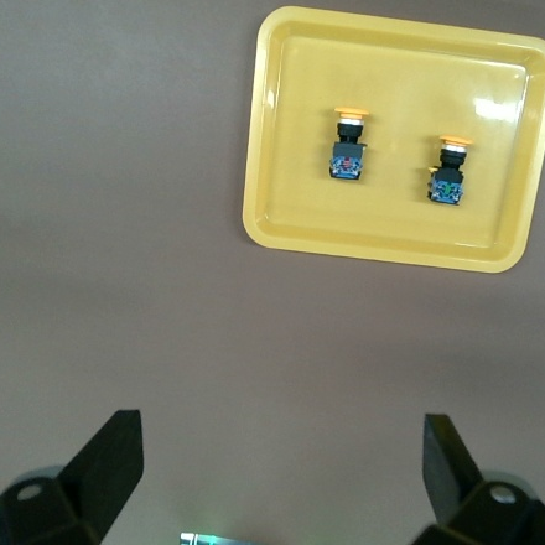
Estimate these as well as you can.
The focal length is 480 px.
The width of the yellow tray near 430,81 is 13.0 inches.
